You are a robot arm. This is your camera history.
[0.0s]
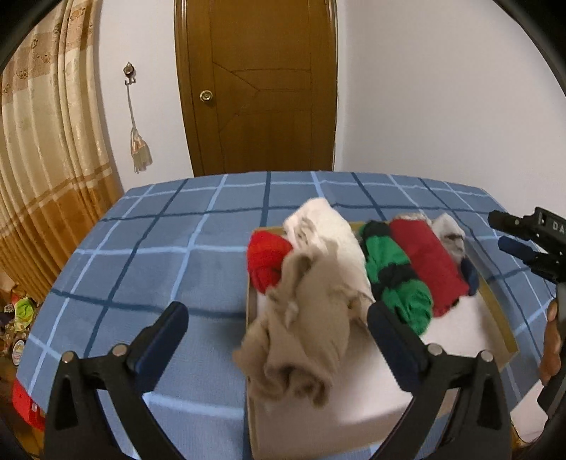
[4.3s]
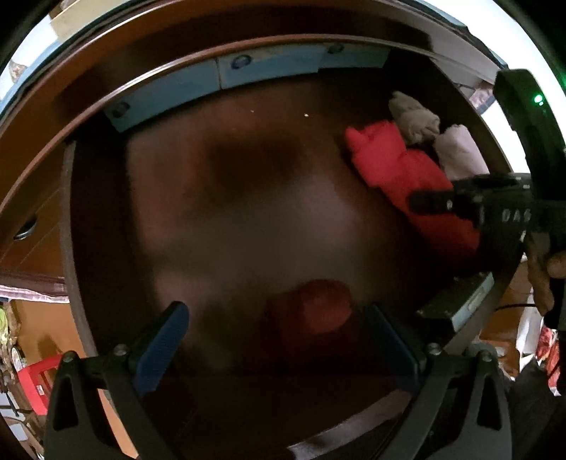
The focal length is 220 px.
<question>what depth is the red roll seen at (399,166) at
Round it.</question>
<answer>Around 0.16 m.</answer>
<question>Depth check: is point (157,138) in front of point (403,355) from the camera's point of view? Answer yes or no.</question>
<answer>No.</answer>
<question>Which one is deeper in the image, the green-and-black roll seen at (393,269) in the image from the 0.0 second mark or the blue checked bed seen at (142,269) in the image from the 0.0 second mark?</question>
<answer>The blue checked bed.</answer>
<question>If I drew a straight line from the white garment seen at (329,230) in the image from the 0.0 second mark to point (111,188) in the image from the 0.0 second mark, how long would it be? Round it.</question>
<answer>Around 1.18 m.</answer>
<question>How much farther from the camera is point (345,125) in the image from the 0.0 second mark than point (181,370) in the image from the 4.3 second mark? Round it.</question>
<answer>1.08 m.</answer>
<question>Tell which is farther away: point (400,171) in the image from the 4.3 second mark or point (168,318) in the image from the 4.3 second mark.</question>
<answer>Point (400,171) in the image from the 4.3 second mark.</answer>
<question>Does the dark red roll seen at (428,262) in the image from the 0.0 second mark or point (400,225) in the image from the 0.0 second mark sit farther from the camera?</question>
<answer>Point (400,225) in the image from the 0.0 second mark.</answer>
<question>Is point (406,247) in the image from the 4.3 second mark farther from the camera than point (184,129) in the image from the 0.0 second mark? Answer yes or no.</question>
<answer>No.</answer>
